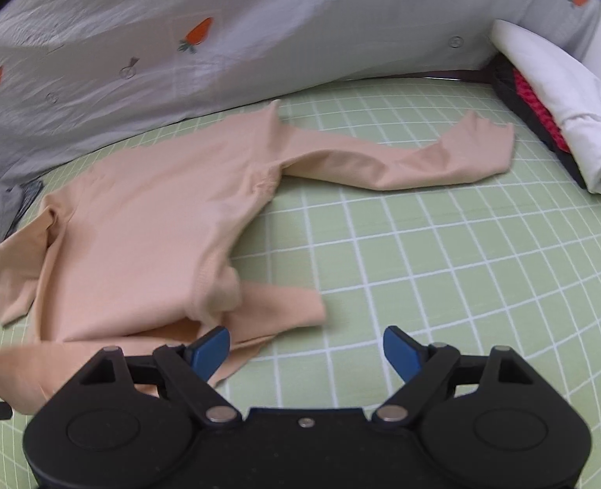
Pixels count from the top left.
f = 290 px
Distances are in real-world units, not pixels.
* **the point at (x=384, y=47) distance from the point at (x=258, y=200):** 33.3 centimetres
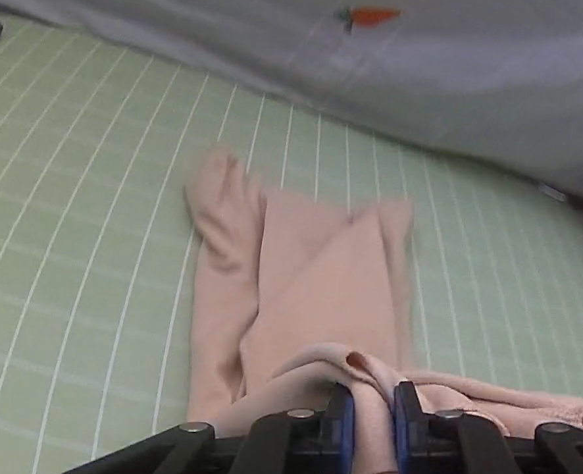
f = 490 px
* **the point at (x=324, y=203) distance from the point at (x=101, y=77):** 29.0 centimetres
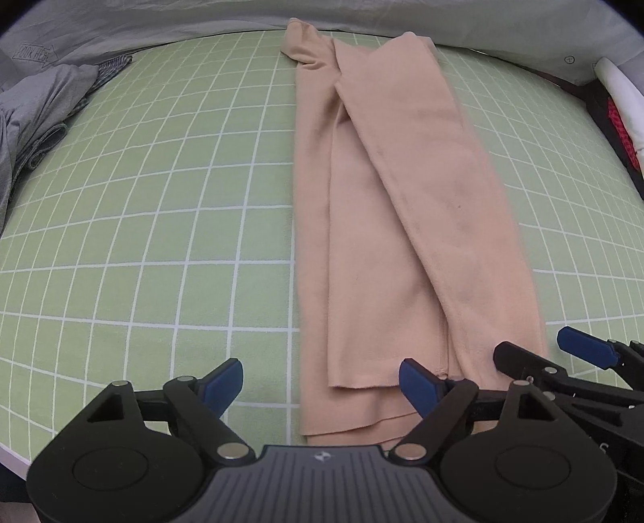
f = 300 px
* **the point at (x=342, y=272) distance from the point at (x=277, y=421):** 9.0 centimetres
